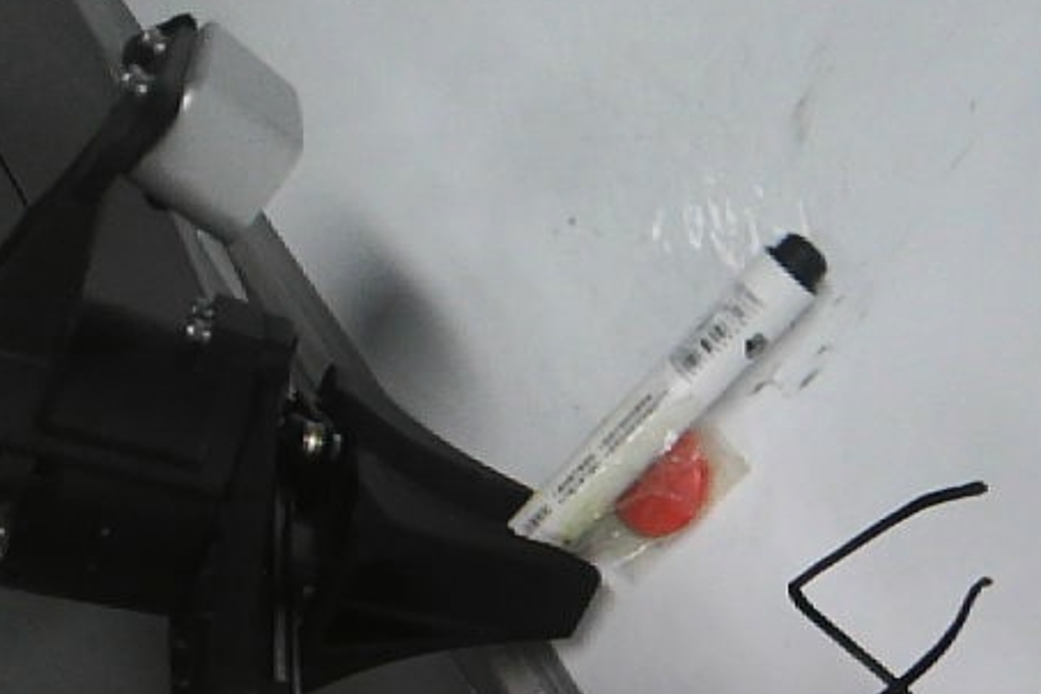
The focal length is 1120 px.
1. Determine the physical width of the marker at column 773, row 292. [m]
Around 0.016 meters, I'd say.
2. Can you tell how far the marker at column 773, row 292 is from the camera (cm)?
Looks like 26.4 centimeters.
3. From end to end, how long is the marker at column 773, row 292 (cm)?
It measures roughly 9.7 centimeters.
